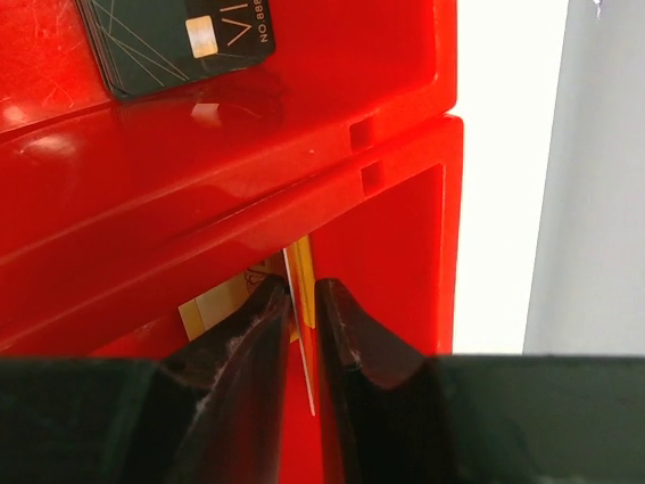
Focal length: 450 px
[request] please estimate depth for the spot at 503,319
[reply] about 39.0 centimeters
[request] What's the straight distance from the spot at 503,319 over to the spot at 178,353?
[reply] about 36.1 centimeters
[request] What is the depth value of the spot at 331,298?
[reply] about 11.6 centimeters
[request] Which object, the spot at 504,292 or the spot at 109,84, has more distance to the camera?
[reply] the spot at 504,292
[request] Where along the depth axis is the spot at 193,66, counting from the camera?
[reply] about 13.3 centimeters
